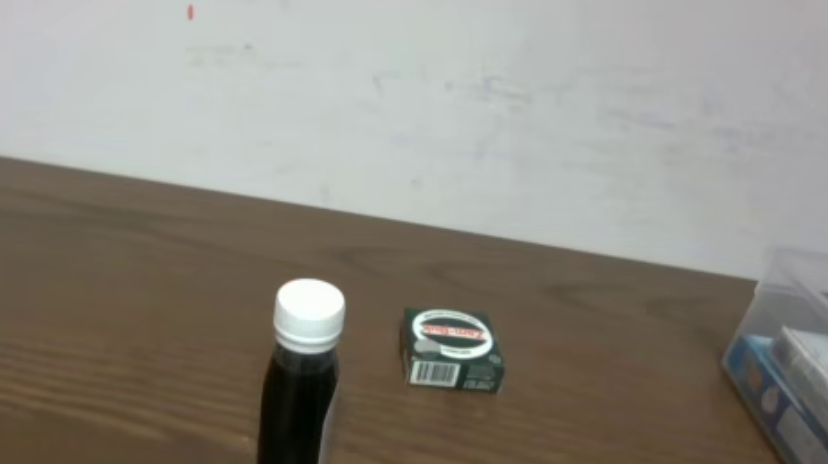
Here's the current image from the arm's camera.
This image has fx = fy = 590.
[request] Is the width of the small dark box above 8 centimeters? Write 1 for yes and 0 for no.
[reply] 0
